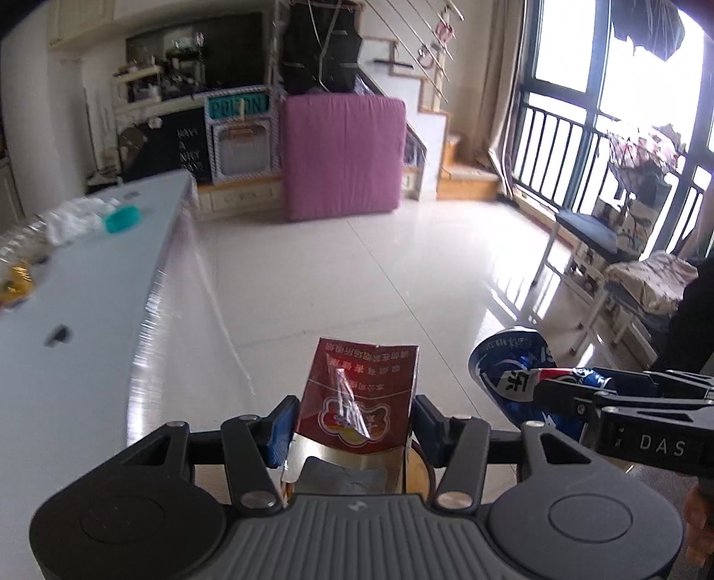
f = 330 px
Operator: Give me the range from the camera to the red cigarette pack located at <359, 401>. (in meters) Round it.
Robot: 0.13 meters
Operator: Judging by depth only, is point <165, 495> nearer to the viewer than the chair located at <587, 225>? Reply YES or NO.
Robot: YES
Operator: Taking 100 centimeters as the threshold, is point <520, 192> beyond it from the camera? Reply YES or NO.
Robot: YES
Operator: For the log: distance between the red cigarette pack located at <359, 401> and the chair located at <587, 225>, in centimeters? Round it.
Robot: 177 centimeters
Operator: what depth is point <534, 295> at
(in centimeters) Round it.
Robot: 158 centimeters
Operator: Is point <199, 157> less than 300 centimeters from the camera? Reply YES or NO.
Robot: YES
